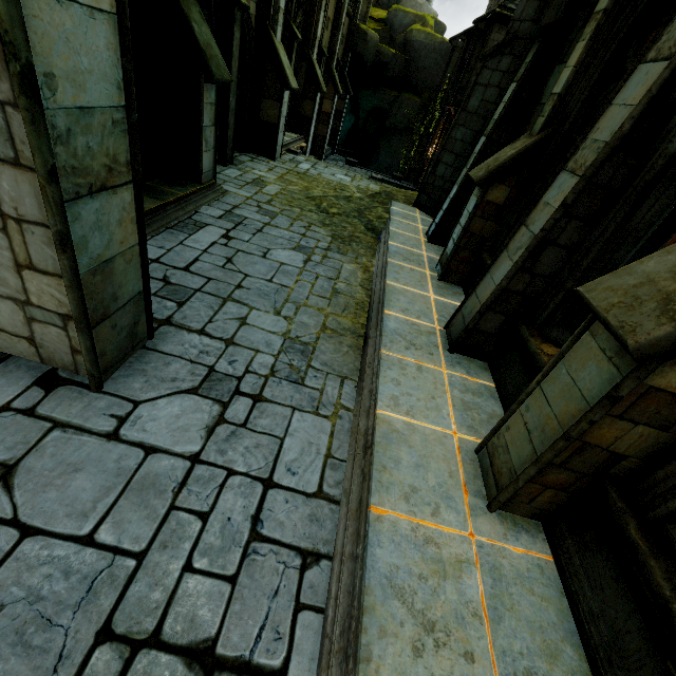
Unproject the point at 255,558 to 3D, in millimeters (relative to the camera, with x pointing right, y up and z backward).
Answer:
(-651, -1729, -2654)

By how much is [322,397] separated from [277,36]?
42.3 feet

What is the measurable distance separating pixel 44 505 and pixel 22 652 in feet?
2.96

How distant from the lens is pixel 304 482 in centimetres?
326

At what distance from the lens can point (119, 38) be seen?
8.06 feet

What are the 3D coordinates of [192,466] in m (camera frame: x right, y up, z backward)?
(-1.33, -1.17, -3.09)

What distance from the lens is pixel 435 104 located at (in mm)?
27344

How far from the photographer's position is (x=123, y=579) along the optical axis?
7.72 feet

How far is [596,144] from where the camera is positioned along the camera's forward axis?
369 centimetres

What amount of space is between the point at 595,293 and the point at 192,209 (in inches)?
297

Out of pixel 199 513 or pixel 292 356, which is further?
pixel 292 356

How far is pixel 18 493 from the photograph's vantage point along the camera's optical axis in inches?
102

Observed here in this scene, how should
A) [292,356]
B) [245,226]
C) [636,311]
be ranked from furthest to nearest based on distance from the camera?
[245,226] > [292,356] > [636,311]

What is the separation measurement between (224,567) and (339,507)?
107cm

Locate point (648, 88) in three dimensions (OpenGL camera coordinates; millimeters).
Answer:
(2981, 2402, -3250)

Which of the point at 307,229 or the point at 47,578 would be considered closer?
the point at 47,578

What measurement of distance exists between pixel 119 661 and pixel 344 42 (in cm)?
3251

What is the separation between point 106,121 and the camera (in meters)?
2.56

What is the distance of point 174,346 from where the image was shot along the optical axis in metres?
4.17

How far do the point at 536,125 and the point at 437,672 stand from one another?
24.3 ft

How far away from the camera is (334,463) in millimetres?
3490

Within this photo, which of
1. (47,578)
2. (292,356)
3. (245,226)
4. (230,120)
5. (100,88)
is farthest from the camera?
(230,120)

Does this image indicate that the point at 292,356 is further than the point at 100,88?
Yes
